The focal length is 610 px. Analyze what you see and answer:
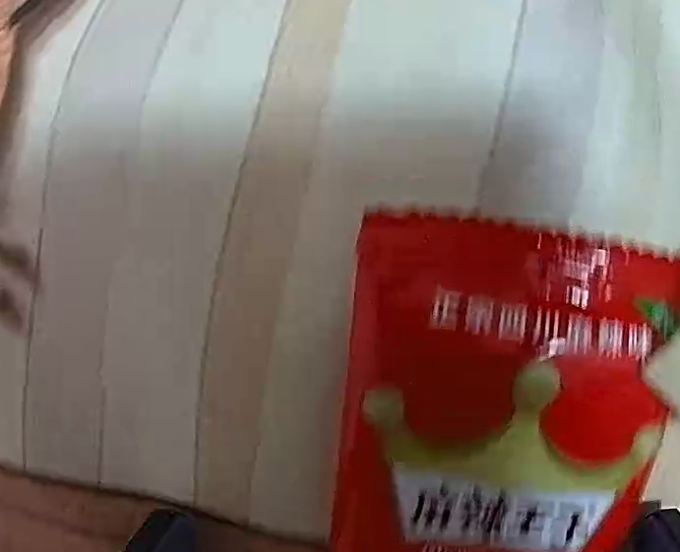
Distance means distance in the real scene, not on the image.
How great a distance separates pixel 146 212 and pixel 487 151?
0.055 metres

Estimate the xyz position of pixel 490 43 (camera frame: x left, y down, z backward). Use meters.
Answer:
(-0.022, -0.036, -0.087)

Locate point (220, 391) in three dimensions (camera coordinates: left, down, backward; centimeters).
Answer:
(1.9, 1.8, -9.6)

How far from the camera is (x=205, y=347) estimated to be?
0.096 meters

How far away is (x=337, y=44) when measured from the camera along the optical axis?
0.297 ft

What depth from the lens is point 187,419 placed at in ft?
0.319

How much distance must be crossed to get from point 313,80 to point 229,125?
0.58 inches

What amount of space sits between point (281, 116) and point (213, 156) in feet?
0.041

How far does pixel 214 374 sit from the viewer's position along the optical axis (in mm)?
96

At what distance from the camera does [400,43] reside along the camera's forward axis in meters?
0.089

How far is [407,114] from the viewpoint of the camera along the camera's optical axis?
8.9cm

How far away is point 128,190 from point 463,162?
0.054 m

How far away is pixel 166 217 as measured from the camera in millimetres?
95

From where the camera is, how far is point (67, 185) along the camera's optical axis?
0.322 feet

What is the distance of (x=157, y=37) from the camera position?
9.4cm

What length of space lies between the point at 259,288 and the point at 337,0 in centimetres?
4.7

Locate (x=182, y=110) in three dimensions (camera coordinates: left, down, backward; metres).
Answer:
(0.026, -0.027, -0.094)
